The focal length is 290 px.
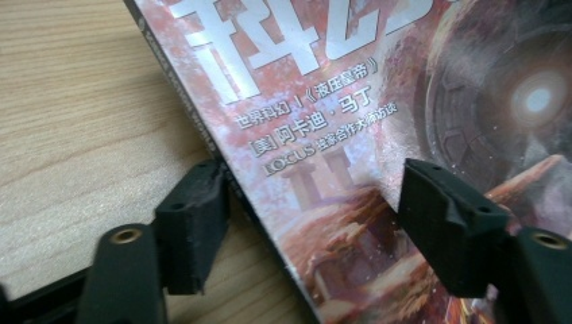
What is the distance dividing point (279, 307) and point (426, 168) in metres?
0.07

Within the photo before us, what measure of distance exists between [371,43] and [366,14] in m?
0.01

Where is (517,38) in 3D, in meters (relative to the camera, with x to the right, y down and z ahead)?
(0.087, -0.047, 0.109)

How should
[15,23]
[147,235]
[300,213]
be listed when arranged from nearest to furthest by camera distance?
[147,235] < [300,213] < [15,23]

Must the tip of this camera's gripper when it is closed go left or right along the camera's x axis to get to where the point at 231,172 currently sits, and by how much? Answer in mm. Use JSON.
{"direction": "left", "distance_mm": 26}

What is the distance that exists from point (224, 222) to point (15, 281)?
57 millimetres

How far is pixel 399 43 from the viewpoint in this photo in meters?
0.10

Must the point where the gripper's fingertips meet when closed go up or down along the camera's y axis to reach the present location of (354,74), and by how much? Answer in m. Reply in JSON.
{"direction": "up", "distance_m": 0.039}

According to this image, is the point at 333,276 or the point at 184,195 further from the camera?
the point at 333,276

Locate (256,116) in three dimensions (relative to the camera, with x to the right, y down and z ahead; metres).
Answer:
(-0.009, -0.014, 0.091)

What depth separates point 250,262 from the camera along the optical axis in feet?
0.33

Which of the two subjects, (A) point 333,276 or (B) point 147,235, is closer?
(B) point 147,235

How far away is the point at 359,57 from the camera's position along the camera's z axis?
104mm

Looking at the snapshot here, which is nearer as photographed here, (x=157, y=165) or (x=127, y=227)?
(x=127, y=227)

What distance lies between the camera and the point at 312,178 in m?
0.09

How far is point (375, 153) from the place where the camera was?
0.337ft

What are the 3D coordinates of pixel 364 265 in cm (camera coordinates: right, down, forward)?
(2.8, 3.7, 10.6)

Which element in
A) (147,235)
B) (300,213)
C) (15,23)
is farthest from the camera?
(15,23)

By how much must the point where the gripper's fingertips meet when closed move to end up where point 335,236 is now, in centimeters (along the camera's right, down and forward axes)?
(0.8, 1.9, -1.0)

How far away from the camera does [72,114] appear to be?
0.10m

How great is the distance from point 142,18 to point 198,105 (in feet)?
0.13

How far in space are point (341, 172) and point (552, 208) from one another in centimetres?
7.8

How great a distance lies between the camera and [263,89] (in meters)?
0.09

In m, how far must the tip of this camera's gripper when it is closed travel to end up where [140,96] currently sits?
0.08

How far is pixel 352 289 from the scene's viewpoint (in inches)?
3.99

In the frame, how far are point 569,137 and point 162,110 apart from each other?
0.15m

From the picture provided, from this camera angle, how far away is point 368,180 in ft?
0.33
